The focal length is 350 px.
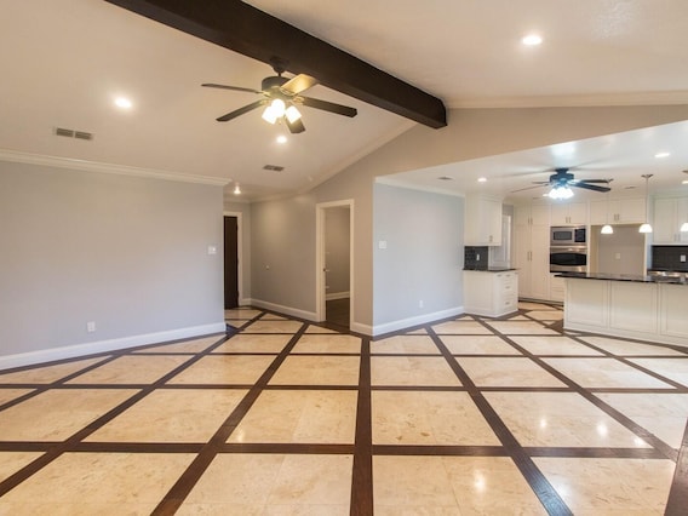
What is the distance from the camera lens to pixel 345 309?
7.45 m

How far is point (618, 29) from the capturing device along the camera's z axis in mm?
1955

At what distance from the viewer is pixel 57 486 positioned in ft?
7.03

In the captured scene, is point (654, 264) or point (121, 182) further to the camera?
point (654, 264)

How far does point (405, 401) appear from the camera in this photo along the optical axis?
10.2 feet

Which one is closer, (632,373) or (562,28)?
(562,28)

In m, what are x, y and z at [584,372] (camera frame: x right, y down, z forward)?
(2.63, 1.25, 3.68)

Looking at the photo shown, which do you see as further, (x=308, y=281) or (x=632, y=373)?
(x=308, y=281)

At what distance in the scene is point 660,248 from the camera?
264 inches

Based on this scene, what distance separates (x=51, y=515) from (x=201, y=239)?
4.03 meters

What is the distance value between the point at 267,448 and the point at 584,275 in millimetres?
5419

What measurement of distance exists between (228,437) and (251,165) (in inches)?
149

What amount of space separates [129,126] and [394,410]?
3956mm

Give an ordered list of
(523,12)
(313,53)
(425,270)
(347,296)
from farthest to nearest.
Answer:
(347,296) → (425,270) → (313,53) → (523,12)

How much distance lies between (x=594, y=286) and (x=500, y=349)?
6.88ft

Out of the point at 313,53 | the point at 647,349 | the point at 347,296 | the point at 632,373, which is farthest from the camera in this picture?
the point at 347,296

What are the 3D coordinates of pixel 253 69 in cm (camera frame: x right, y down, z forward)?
(-80, -168, 314)

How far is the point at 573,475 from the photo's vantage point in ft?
6.82

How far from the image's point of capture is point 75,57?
2.80 metres

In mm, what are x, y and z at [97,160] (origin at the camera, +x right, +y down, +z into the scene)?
(-3090, -1227, 4523)

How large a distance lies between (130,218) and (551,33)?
5112 millimetres

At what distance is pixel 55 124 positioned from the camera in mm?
3676

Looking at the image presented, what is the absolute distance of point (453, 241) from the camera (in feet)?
21.6
